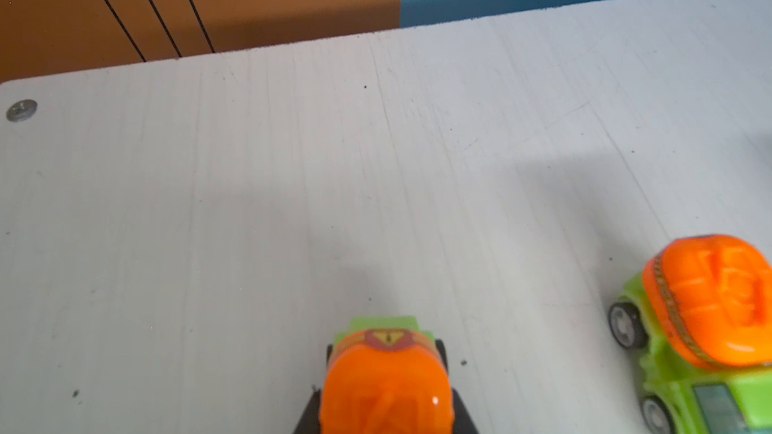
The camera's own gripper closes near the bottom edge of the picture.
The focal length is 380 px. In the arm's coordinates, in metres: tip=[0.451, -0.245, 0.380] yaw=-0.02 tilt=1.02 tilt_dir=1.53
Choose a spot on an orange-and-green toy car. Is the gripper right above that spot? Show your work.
Orange-and-green toy car: pixel (709, 318)
Going straight down, the gripper lands at: (379, 418)
Error right in the image ≈ 0.077 m
Error up in the image ≈ 0.017 m
Image right, in the arm's axes = (cos(yaw), sin(yaw)) = (cos(-0.02), sin(-0.02)) = (1.000, -0.020)
Image up, in the arm's axes = (-sin(yaw), cos(yaw)) = (0.020, 1.000)
Move = error right × image right + error up × image up = 0.077 × (1.000, -0.020) + 0.017 × (0.020, 1.000) = (0.077, 0.015) m
New position = tip + move = (0.451, -0.245) + (0.077, 0.015) = (0.528, -0.230) m
Length of the move = √(0.077² + 0.015²) = 0.078 m
Lined up (within 0.02 m)? 0.078 ≥ 0.02, so no
